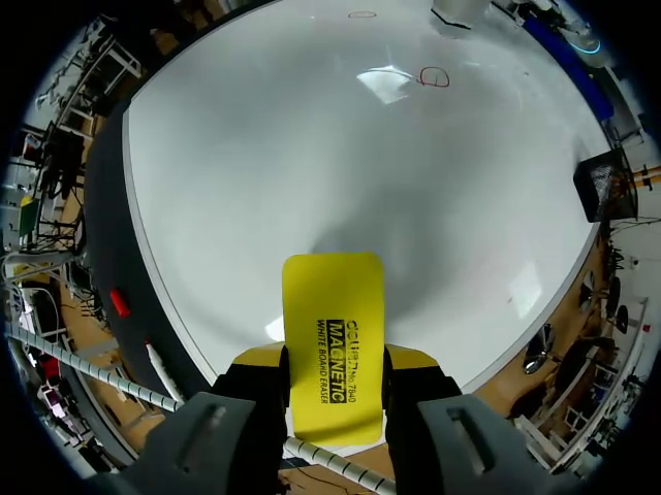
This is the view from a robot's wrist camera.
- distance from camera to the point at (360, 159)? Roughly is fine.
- About 6 in
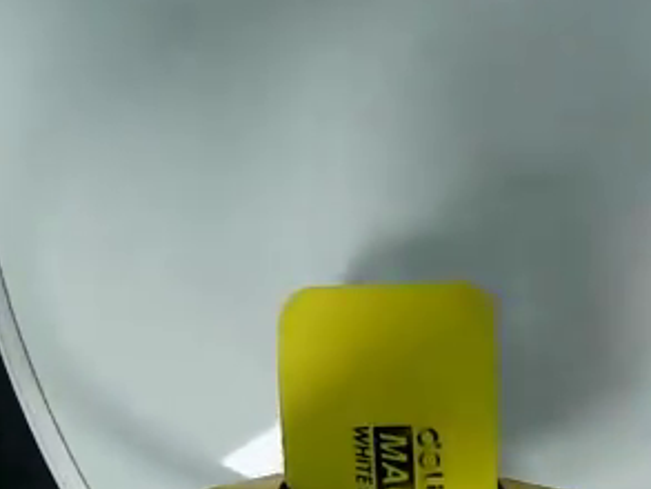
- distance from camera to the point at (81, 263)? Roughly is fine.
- About 7 in
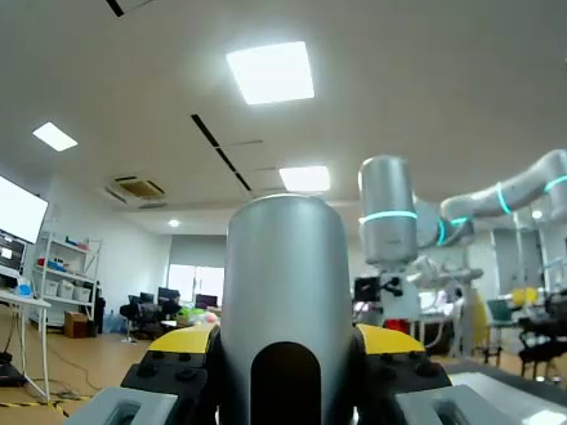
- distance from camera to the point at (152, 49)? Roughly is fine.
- About 65 in
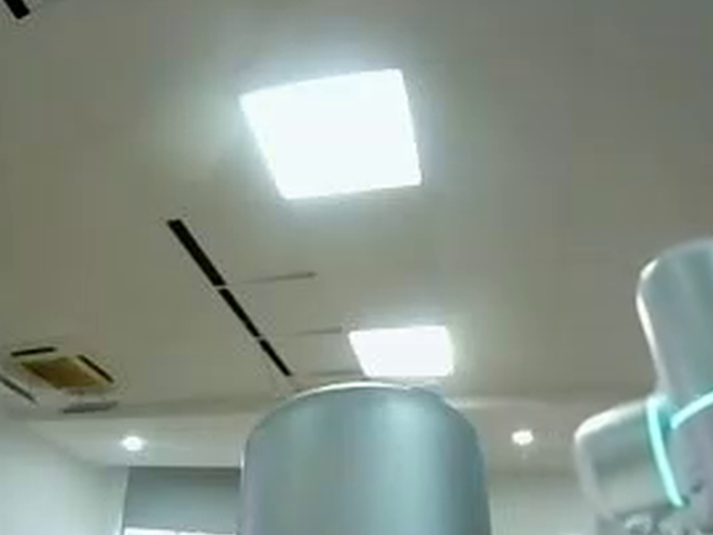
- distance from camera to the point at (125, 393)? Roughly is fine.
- About 170 in
